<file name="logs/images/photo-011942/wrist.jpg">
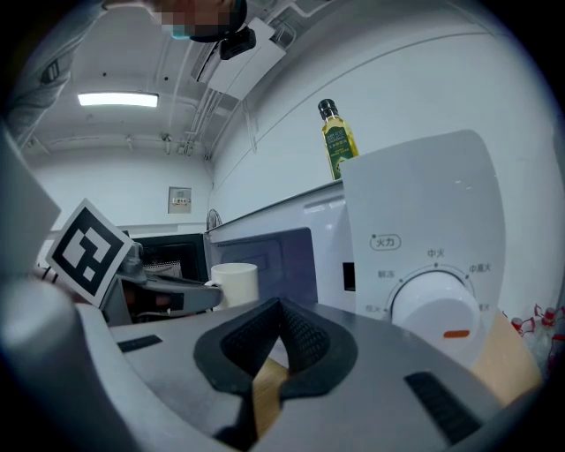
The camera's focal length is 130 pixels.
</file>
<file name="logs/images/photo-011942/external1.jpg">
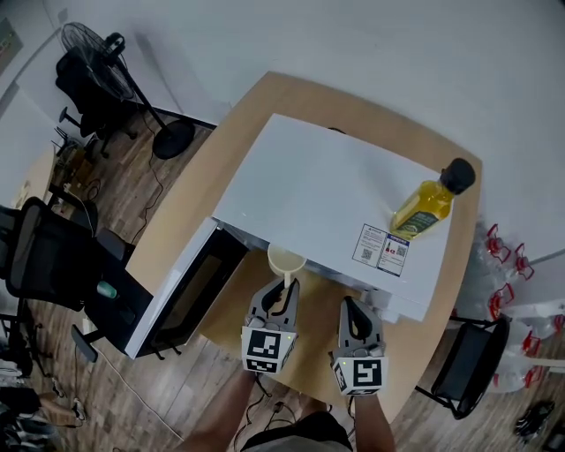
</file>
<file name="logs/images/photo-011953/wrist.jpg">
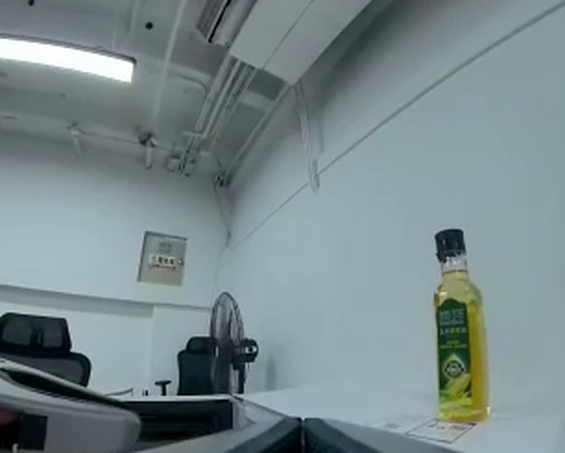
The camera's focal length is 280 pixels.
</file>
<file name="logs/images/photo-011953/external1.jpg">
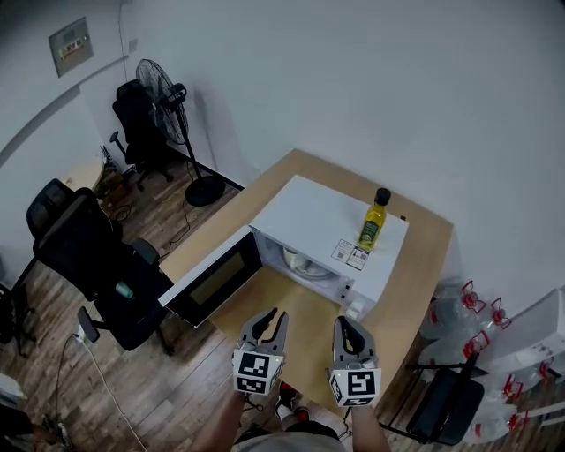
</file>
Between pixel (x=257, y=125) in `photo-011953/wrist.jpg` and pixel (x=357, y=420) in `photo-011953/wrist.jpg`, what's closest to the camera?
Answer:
Pixel (x=357, y=420) in `photo-011953/wrist.jpg`.
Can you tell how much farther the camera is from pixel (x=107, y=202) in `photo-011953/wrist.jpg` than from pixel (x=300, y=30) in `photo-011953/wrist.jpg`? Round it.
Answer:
1.1 meters.
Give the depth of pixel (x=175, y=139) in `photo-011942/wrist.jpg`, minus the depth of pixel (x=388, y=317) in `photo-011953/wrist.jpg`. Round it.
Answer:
0.8 meters.
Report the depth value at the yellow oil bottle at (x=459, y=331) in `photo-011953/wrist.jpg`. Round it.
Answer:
0.2 meters.
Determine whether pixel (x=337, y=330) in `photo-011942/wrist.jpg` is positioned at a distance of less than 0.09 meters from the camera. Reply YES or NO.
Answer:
YES.
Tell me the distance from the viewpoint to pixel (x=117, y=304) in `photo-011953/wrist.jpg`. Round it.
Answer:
2.5 meters.
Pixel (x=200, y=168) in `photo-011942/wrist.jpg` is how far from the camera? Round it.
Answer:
2.5 meters.
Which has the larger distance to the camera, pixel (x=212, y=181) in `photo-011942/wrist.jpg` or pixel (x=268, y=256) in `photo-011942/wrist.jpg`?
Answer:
Pixel (x=212, y=181) in `photo-011942/wrist.jpg`.
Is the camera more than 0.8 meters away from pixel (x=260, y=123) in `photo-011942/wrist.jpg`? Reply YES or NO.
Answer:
YES.
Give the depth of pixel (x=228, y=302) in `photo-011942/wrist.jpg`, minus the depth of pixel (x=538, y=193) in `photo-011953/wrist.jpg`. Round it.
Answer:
-0.5 meters.
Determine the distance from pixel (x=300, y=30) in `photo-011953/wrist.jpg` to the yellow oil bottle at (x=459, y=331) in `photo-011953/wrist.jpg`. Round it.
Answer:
1.9 meters.
